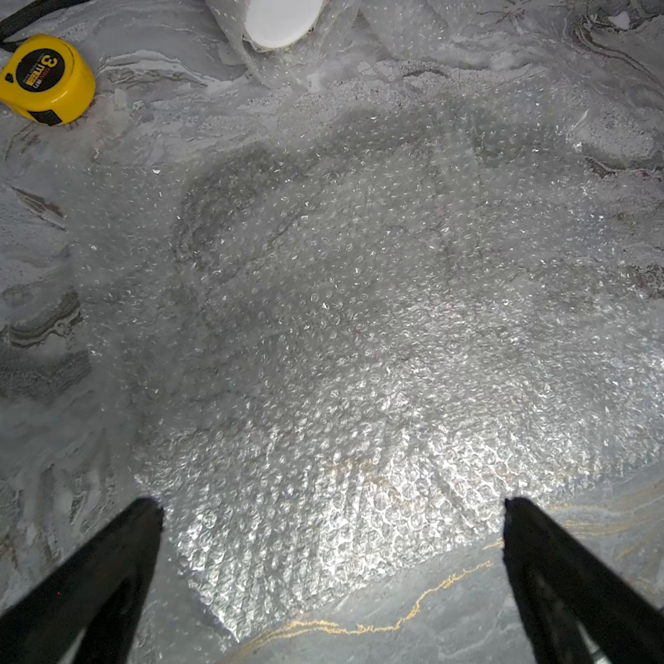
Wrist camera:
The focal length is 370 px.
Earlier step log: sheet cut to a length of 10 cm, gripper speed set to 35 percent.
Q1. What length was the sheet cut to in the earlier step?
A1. The sheet was cut to a length of 10 cm.

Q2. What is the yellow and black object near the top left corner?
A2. It is a tape measure.

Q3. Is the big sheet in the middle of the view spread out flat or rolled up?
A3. It is spread out flat.

Q4. Given the gripper's current pointing direction, how far ahead of the fingertips is the yellow tape measure at (45, 78)? No need to be exact. Don't use digits.
A4. twenty-five centimetres

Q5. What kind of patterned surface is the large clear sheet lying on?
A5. The clear sheet is lying on a grey marble-patterned surface.

Q6. Is the yellow tape measure at (45, 78) on the gripper's right or left side?
A6. left

